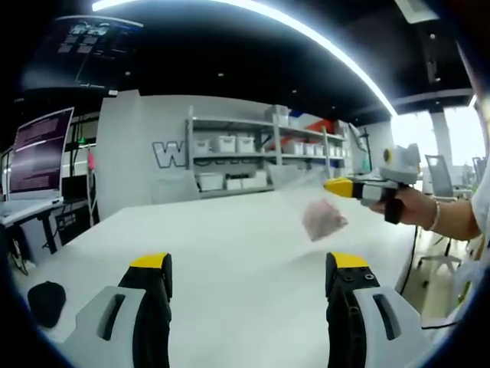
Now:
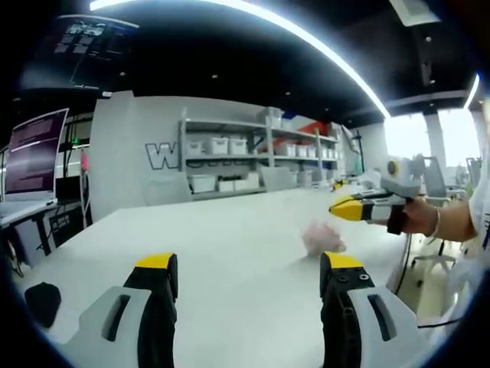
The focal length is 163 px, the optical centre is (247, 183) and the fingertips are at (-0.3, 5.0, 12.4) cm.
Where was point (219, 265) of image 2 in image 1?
[225, 263]
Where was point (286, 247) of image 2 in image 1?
[290, 245]
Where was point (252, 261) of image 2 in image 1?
[258, 259]
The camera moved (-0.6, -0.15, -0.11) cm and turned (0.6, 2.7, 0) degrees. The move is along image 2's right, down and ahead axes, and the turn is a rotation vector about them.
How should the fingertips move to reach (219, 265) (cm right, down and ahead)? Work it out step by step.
Same point in image 1: (225, 263)
Lens distortion: small
With the camera's turn undone = (225, 263) rotated by (-0.6, -2.7, 0) degrees = (217, 266)
Disparity in x = 217 − 219 = -2 px, too small to triangulate
Depth ≈ 25.8 cm
Right of the camera ≈ -5.0 cm
Down from the camera ≈ 14.5 cm
From the fingertips = (right, down, depth) − fingertips = (-5.0, 14.5, 25.8) − (-0.3, 5.0, 12.4) = (-4.7, 9.5, 13.4) cm
If I closed now, would that point be between the fingertips? no
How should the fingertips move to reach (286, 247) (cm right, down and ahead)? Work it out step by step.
Same point in image 1: (290, 245)
Lens distortion: small
With the camera's turn undone = (290, 245) rotated by (-0.6, -2.7, 0) degrees = (282, 246)
Disparity in x = 282 − 286 = -4 px, too small to triangulate
Depth ≈ 31.5 cm
Right of the camera ≈ 8.2 cm
Down from the camera ≈ 13.3 cm
From the fingertips = (right, down, depth) − fingertips = (8.2, 13.3, 31.5) − (-0.3, 5.0, 12.4) = (8.5, 8.3, 19.1) cm
If I closed now, would that point be between the fingertips? no
